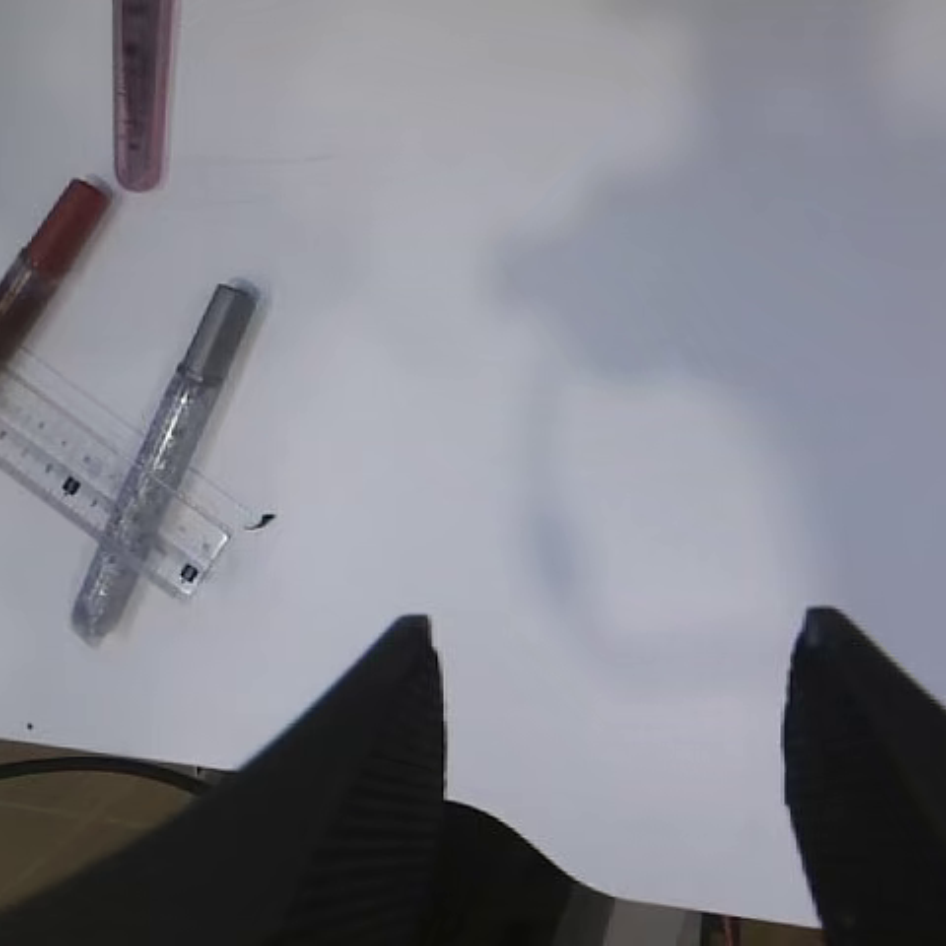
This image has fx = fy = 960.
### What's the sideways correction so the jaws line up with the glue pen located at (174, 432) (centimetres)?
14.0 centimetres to the left

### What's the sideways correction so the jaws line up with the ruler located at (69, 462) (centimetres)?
17.8 centimetres to the left

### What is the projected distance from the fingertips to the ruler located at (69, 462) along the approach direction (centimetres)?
20.0 centimetres

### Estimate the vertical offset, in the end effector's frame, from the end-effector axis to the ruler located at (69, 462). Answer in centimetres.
7.1 centimetres down

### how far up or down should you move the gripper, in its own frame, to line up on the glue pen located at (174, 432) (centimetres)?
5.9 centimetres down

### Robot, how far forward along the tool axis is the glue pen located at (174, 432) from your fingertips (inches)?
7.8 inches

